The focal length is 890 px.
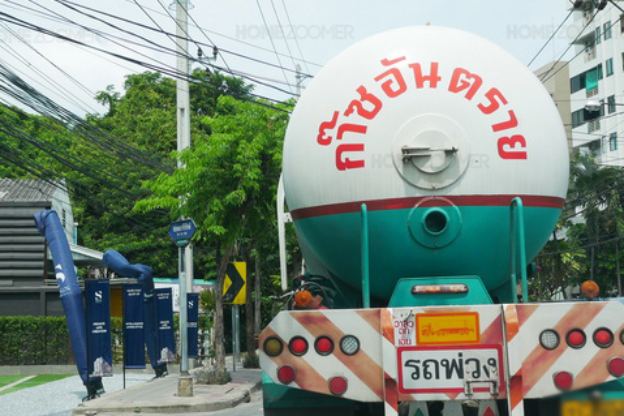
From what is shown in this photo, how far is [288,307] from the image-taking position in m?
7.69

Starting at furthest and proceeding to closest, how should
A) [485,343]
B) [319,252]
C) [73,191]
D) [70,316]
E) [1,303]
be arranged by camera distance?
[73,191], [1,303], [70,316], [319,252], [485,343]

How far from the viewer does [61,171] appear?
1799 inches

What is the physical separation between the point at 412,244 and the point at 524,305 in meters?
0.94

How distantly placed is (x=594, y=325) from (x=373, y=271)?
1.58m

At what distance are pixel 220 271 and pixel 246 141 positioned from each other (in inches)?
134

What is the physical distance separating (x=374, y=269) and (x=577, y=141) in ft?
204

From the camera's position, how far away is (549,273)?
13.1 m

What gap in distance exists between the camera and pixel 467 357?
18.8ft

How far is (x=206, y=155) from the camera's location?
2065 cm

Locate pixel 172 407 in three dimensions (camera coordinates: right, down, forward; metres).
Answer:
(-2.43, 3.49, 15.29)

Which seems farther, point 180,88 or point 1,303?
point 1,303

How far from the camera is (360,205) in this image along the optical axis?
642cm

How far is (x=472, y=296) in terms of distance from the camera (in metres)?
6.31

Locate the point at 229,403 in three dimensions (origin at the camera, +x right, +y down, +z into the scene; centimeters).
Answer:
(-150, 358, 1613)

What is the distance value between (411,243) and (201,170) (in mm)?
14660

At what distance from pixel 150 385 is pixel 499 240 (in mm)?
15385

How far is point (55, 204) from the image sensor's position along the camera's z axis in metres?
30.5

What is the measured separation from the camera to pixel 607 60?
60.7 meters

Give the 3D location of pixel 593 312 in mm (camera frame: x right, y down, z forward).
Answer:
(1763, 659, 5769)

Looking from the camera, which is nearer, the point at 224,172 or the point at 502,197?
the point at 502,197

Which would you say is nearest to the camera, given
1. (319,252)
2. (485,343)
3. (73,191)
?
(485,343)

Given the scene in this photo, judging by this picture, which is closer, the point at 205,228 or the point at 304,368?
the point at 304,368
